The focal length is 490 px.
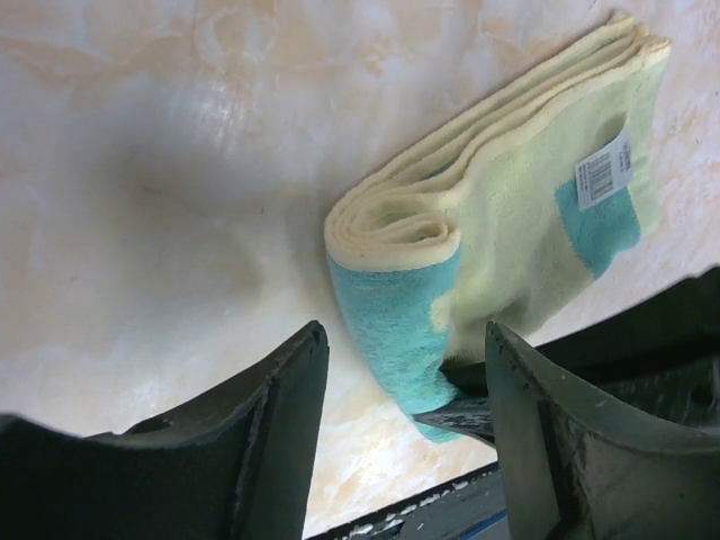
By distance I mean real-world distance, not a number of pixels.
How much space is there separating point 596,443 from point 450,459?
0.879 ft

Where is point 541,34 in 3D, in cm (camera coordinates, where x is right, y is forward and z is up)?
(7.4, 19.0, 9.6)

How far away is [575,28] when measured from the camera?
0.659ft

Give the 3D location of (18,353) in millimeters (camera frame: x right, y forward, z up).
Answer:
(-84, 127, -21)

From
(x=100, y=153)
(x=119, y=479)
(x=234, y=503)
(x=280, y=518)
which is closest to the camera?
(x=119, y=479)

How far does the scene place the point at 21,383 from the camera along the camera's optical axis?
0.13 m

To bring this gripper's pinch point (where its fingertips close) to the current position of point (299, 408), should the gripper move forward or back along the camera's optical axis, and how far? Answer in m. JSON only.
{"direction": "back", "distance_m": 0.039}

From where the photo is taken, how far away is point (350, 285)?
152mm

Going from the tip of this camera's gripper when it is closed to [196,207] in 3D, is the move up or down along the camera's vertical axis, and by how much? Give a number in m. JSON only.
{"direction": "up", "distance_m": 0.036}

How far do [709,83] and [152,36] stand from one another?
35.5 cm

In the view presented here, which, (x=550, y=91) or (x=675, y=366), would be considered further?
(x=550, y=91)

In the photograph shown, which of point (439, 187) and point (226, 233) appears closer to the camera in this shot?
point (226, 233)

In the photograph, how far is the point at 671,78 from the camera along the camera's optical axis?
27.3cm

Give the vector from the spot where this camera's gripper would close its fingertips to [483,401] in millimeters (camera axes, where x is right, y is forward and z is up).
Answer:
(36, 45, -34)

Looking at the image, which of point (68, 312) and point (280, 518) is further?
point (68, 312)

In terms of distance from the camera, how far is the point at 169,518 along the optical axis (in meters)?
0.06

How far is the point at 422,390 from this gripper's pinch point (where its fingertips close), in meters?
0.05

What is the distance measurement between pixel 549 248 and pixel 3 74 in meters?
0.22

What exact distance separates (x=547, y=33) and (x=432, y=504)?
11.06 inches

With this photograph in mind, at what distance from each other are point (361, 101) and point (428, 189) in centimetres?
3.7

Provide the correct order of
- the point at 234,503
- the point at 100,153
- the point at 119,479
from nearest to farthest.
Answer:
the point at 119,479, the point at 234,503, the point at 100,153

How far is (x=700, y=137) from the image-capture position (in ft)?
1.12

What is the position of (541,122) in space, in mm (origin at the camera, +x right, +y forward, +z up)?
(75, 193, 61)

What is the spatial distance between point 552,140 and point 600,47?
5.3 centimetres

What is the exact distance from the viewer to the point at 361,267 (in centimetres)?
14.7

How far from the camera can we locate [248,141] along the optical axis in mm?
137

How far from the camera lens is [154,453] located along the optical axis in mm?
48
